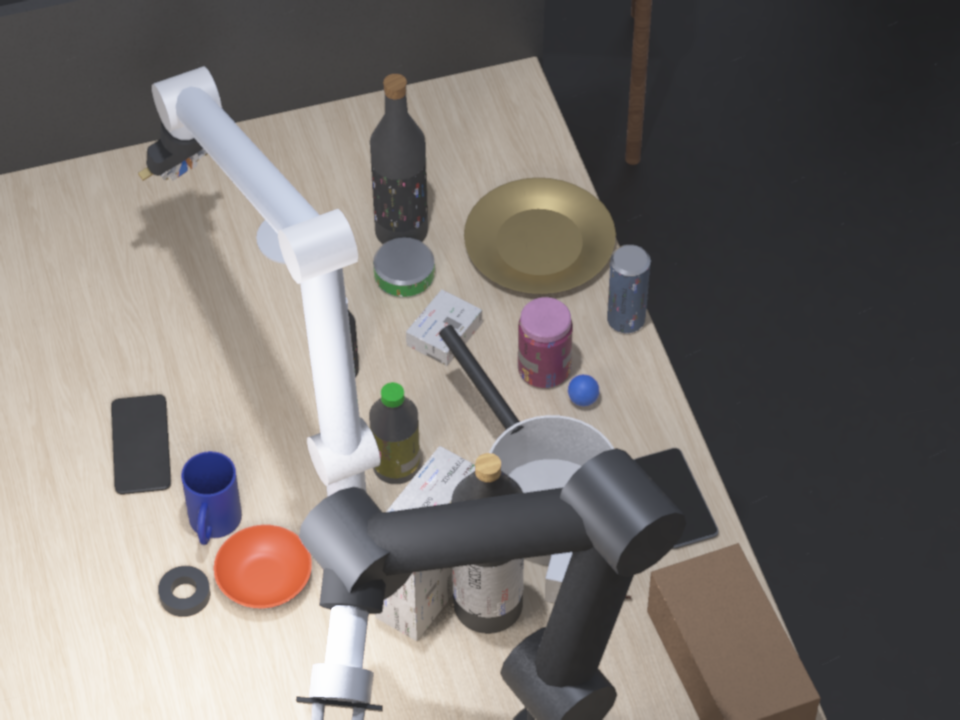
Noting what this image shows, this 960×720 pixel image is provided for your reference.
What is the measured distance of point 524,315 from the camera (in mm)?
3218

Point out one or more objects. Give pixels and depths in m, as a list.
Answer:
- mug [211, 495]: 3.070 m
- bowl [262, 566]: 3.116 m

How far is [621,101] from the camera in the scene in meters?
4.651

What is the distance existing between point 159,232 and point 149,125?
17.8cm

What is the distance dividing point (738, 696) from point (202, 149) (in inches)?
40.24

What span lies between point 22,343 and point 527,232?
0.718m

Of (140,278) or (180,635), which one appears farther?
(140,278)

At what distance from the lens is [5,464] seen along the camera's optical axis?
126.66 inches

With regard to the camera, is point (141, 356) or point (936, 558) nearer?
point (141, 356)

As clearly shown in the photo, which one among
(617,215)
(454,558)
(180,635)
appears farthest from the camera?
(617,215)

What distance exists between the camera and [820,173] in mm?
4539

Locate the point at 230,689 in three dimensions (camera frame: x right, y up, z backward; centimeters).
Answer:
(-30.8, -40.6, -301.3)

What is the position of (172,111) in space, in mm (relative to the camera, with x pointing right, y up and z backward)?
(-386, 312, -3070)

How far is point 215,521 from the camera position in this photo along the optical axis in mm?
3115

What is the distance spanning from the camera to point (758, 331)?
14.161 feet

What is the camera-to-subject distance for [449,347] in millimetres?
3190

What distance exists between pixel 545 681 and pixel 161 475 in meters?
0.683

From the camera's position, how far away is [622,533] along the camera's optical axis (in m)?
2.555
